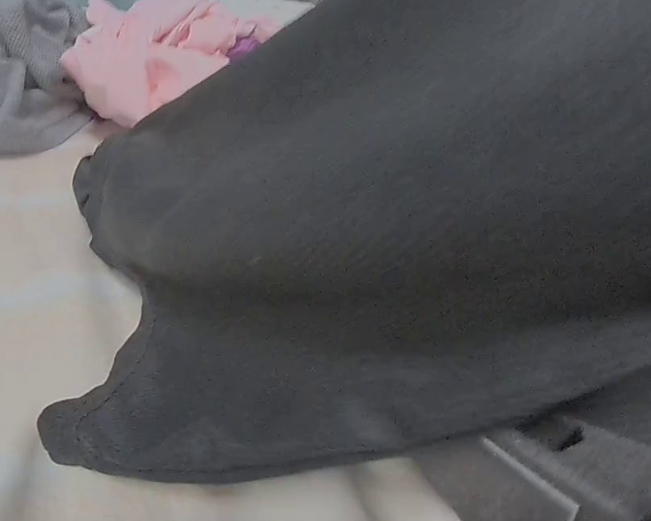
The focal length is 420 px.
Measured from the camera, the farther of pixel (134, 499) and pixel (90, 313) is pixel (90, 313).
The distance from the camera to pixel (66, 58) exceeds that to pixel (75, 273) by 6.1 centimeters.
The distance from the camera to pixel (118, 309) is 16.6 centimeters.
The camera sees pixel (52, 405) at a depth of 12.1 centimeters.
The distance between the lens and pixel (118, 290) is 17.4 centimeters.
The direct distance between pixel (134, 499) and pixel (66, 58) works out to 27.6 centimeters.
